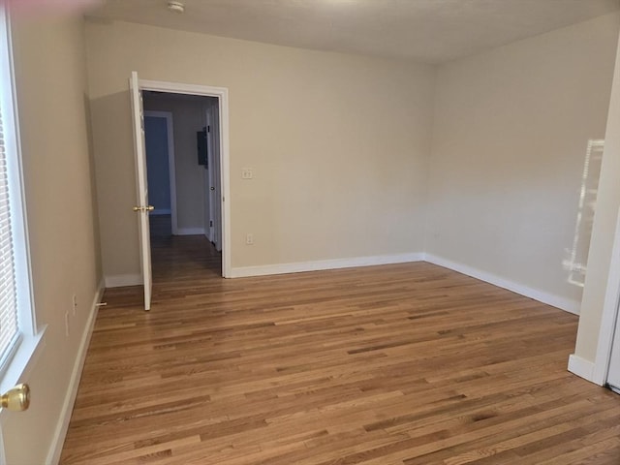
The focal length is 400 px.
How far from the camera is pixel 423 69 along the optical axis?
514 centimetres

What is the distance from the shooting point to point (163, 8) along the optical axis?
3.37 meters

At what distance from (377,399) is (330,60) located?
376 cm

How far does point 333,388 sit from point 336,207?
2860mm

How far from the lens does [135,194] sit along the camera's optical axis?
4.15 meters

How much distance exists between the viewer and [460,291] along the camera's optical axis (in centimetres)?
432

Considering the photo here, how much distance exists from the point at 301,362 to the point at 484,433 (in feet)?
3.84

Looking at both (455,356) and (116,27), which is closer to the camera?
(455,356)

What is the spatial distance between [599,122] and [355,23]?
228cm

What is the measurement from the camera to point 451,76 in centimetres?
496

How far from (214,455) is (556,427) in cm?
176

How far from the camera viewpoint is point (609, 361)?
2486 millimetres

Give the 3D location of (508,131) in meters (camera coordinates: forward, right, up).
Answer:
(4.27, 2.10, 1.07)

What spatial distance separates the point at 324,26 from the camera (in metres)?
3.70

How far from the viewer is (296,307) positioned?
3729 mm

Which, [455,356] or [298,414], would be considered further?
[455,356]

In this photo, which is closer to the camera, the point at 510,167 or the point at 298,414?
the point at 298,414

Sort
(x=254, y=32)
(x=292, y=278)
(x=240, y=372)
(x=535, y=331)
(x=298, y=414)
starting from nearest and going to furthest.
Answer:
(x=298, y=414) → (x=240, y=372) → (x=535, y=331) → (x=254, y=32) → (x=292, y=278)

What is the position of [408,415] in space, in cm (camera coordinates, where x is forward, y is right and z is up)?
(219, 53, -99)

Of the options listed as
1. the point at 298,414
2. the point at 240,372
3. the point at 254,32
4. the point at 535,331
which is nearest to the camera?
the point at 298,414

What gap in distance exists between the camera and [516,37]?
394 cm

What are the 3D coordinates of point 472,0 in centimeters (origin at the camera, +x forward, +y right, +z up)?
(301, 121, 174)

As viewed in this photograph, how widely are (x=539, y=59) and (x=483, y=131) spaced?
0.89m
